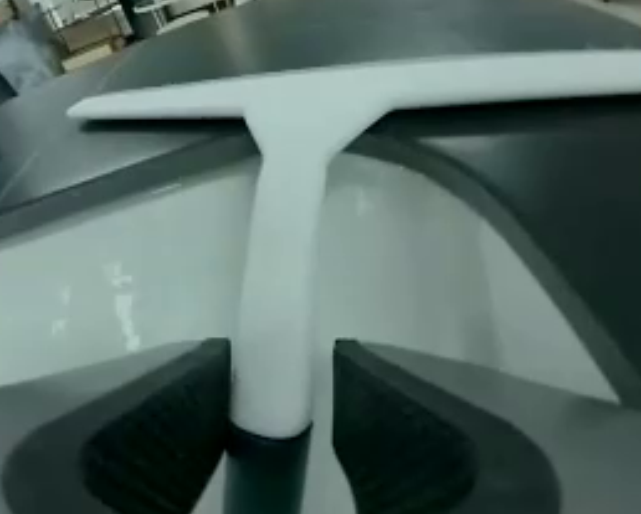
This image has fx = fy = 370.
1. Say which is nearer to the lens: pixel x=23, y=23 or pixel x=40, y=78. Answer in a sentence.
Between pixel x=23, y=23 and pixel x=40, y=78, the lens is nearest to pixel x=23, y=23.
2. How much distance separates the camera from pixel x=3, y=70, in m? Tell me briefly.
The image puts pixel x=3, y=70 at a depth of 2.78 m.
3. Depth reading at pixel x=110, y=40, in m? Answer in a sentence.
Seen from the camera, pixel x=110, y=40 lies at a depth of 3.07 m.
4. What is the true 3D distance from pixel x=110, y=40 to pixel x=23, y=23, in m? Answer in a sentence.
Measured in 3D, the distance from pixel x=110, y=40 to pixel x=23, y=23 is 0.93 m.
5. Please estimate how far pixel x=40, y=78 lies from pixel x=3, y=70. In m, please. Tell me briefly.
As the crow flies, pixel x=40, y=78 to pixel x=3, y=70 is 0.44 m.
